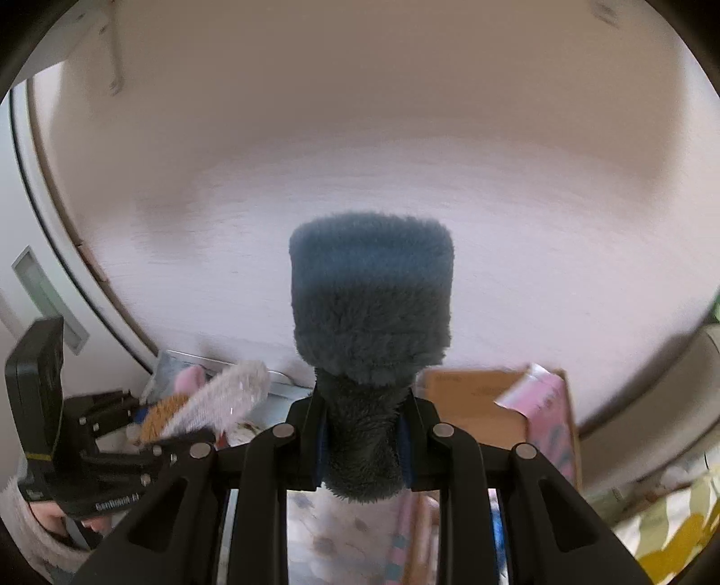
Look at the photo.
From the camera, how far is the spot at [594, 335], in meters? 0.204 m
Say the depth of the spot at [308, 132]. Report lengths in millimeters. 154 mm
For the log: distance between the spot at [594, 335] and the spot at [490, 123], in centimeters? 22.7 cm
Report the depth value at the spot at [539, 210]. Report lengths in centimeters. 15.1 cm
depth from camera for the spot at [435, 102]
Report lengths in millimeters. 124 mm
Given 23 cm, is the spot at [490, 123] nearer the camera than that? Yes
